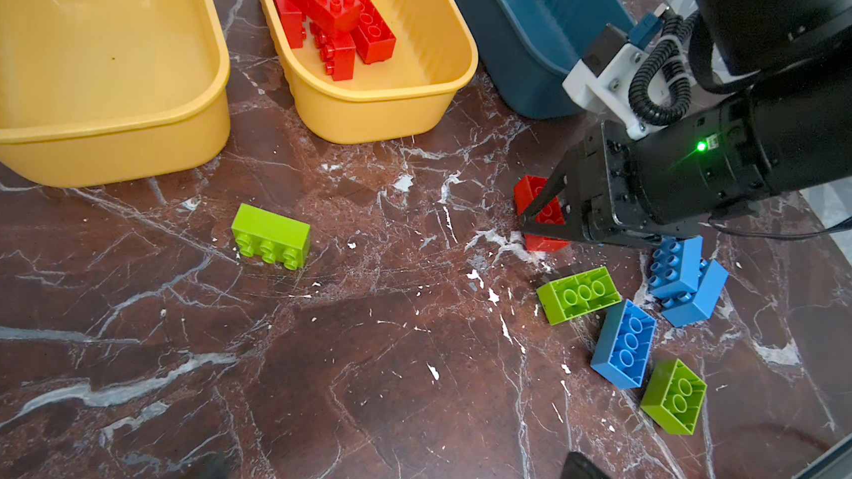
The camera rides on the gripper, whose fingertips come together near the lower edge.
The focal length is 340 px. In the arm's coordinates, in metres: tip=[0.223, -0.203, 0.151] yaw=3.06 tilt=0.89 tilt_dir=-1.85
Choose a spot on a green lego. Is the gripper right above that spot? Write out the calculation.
Green lego: at (273, 236)
Spot straight below the gripper: (338, 452)
Offset right in the picture ≈ -0.054 m
Offset up in the picture ≈ 0.126 m
Picture right, in the arm's axes = (cos(yaw), sin(yaw)) = (cos(3.06), sin(3.06)) = (-0.997, 0.082)
Picture up, in the arm's axes = (-sin(yaw), cos(yaw)) = (-0.082, -0.997)
Move = offset right · picture right + offset up · picture up = -0.054 · (-0.997, 0.082) + 0.126 · (-0.082, -0.997) = (0.044, -0.130) m
Target = tip + move = (0.223, -0.203) + (0.044, -0.130) = (0.267, -0.333) m
Length of the move = √(0.044² + (-0.130)²) = 0.137 m
Lined up (within 0.02 m)? 0.137 ≥ 0.02, so no
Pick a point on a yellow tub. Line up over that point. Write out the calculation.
Yellow tub: at (76, 76)
Spot straight below the gripper: (338, 452)
Offset right in the picture ≈ -0.217 m
Offset up in the picture ≈ 0.250 m
Picture right, in the arm's axes = (cos(yaw), sin(yaw)) = (cos(3.06), sin(3.06)) = (-0.997, 0.082)
Picture up, in the arm's axes = (-sin(yaw), cos(yaw)) = (-0.082, -0.997)
Move = offset right · picture right + offset up · picture up = -0.217 · (-0.997, 0.082) + 0.250 · (-0.082, -0.997) = (0.196, -0.267) m
Target = tip + move = (0.223, -0.203) + (0.196, -0.267) = (0.419, -0.470) m
Length of the move = √(0.196² + (-0.267)²) = 0.331 m
Lined up already (within 0.02 m)? 0.331 ≥ 0.02, so no
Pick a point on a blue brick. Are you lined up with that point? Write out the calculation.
Blue brick: at (620, 357)
Spot straight below the gripper: (338, 452)
Offset right in the picture ≈ 0.222 m
Offset up in the picture ≈ 0.062 m
Picture right, in the arm's axes = (cos(yaw), sin(yaw)) = (cos(3.06), sin(3.06)) = (-0.997, 0.082)
Picture up, in the arm's axes = (-sin(yaw), cos(yaw)) = (-0.082, -0.997)
Move = offset right · picture right + offset up · picture up = 0.222 · (-0.997, 0.082) + 0.062 · (-0.082, -0.997) = (-0.226, -0.044) m
Target = tip + move = (0.223, -0.203) + (-0.226, -0.044) = (-0.003, -0.247) m
Length of the move = √((-0.226)² + (-0.044)²) = 0.230 m
Lined up (within 0.02 m)? 0.230 ≥ 0.02, so no
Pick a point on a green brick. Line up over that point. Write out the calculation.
Green brick: at (577, 295)
Spot straight below the gripper: (338, 452)
Offset right in the picture ≈ 0.193 m
Offset up in the picture ≈ 0.111 m
Picture right, in the arm's axes = (cos(yaw), sin(yaw)) = (cos(3.06), sin(3.06)) = (-0.997, 0.082)
Picture up, in the arm's axes = (-sin(yaw), cos(yaw)) = (-0.082, -0.997)
Move = offset right · picture right + offset up · picture up = 0.193 · (-0.997, 0.082) + 0.111 · (-0.082, -0.997) = (-0.202, -0.095) m
Target = tip + move = (0.223, -0.203) + (-0.202, -0.095) = (0.021, -0.298) m
Length of the move = √((-0.202)² + (-0.095)²) = 0.223 m
Lined up already (within 0.02 m)? 0.223 ≥ 0.02, so no
